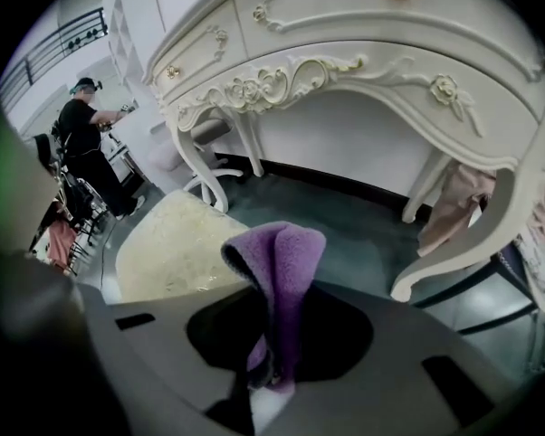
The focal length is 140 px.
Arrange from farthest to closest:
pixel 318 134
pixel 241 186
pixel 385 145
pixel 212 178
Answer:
pixel 241 186, pixel 212 178, pixel 318 134, pixel 385 145

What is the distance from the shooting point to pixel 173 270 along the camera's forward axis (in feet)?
0.535

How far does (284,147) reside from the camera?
739 millimetres

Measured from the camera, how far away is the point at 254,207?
0.828 meters

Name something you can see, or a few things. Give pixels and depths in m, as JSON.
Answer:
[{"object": "cloth", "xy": [281, 257], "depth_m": 0.093}, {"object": "seat", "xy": [171, 248], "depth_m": 0.186}]

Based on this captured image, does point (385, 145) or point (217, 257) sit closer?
point (217, 257)

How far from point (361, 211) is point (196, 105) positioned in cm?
79.5

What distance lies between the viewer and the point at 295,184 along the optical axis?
2.807 feet

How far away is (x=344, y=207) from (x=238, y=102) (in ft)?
2.199

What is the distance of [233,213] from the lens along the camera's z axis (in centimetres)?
84.4

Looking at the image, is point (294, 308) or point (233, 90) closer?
point (294, 308)

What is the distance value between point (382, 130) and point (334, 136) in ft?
0.690

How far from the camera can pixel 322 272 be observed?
0.527 m

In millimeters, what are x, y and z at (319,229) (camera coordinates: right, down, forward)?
(228, 57, 644)

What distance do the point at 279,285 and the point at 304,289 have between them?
0.059ft

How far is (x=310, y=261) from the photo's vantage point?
0.300 ft

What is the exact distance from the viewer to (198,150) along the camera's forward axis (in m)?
0.616

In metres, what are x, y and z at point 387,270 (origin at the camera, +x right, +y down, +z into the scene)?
(0.477, 0.230, 0.446)
